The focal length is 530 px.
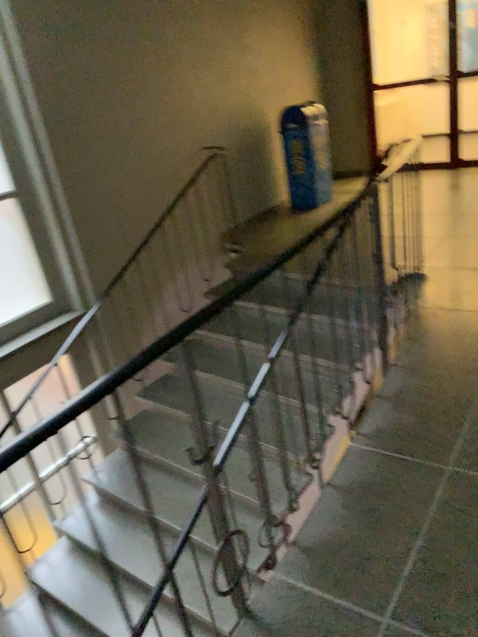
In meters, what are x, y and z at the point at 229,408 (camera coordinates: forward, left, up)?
(3.45, 0.06, -0.63)

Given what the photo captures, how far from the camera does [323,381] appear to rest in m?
3.42

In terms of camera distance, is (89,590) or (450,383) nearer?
(450,383)

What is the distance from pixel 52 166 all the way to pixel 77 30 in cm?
101

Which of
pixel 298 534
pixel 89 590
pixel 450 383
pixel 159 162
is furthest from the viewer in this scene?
pixel 159 162

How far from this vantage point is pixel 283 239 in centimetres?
486

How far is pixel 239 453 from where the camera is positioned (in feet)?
9.51

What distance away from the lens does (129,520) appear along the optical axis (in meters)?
3.55

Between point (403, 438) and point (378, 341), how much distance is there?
2.12 feet

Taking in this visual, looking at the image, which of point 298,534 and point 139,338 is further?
point 139,338

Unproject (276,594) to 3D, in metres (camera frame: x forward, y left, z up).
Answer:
(1.57, -0.11, -0.85)

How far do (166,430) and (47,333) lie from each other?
3.80 ft

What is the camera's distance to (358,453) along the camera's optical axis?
208 centimetres

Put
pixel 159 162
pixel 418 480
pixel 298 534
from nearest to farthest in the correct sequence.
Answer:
pixel 298 534
pixel 418 480
pixel 159 162

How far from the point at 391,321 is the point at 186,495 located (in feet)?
5.50

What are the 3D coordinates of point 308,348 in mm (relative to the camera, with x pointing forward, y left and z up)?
(3619, -487, -253)

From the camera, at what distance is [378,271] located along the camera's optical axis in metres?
2.81

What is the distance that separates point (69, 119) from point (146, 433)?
2370 mm

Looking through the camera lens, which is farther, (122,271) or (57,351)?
(122,271)

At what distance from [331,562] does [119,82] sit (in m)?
3.81

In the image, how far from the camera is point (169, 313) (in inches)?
175

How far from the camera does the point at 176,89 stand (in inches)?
186

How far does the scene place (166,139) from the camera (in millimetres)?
4688
